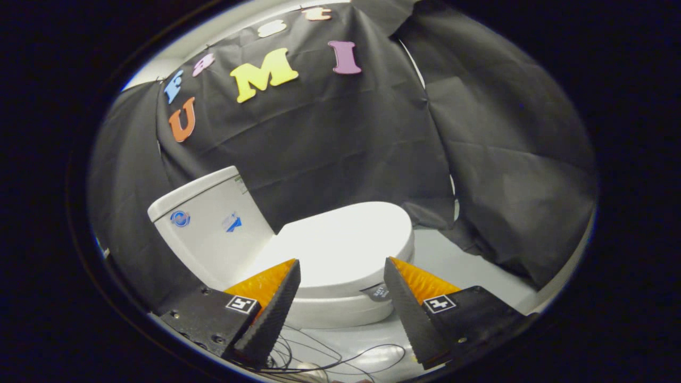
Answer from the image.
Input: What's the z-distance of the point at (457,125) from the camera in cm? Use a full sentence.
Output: The depth of the point at (457,125) is 53.8 centimetres.
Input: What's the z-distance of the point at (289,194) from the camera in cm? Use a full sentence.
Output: The depth of the point at (289,194) is 102.1 centimetres.
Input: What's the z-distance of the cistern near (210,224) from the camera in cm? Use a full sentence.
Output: The depth of the cistern near (210,224) is 34.2 centimetres.
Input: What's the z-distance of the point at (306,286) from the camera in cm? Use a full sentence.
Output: The depth of the point at (306,286) is 25.5 centimetres.
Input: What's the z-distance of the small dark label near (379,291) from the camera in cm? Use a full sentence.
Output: The depth of the small dark label near (379,291) is 24.8 centimetres.
